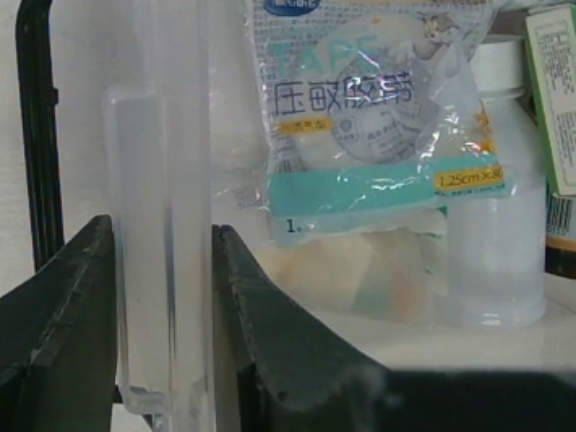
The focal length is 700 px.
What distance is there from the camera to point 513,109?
0.749 feet

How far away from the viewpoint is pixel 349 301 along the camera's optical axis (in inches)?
10.75

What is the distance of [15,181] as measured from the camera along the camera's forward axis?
0.244 m

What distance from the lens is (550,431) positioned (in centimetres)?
3.4

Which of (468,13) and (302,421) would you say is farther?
(468,13)

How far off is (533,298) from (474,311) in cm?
1.9

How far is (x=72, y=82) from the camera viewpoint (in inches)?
9.35

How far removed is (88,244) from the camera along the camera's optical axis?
0.122 meters

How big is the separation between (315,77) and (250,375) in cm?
13.4

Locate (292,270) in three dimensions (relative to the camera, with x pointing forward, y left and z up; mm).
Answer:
(258, -1, -19)

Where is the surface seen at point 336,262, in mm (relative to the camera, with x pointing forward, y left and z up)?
(262, -16, -16)

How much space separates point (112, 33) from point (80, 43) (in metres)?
0.012

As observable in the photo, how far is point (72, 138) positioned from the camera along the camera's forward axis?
241 millimetres

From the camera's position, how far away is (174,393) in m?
0.147

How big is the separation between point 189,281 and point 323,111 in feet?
0.250

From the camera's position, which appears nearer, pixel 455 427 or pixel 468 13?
pixel 455 427

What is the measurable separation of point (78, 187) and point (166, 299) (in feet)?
0.388

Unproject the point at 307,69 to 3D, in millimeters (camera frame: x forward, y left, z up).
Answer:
(194, -5, 41)

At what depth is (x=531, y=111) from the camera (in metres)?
0.233

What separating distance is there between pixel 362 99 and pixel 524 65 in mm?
63
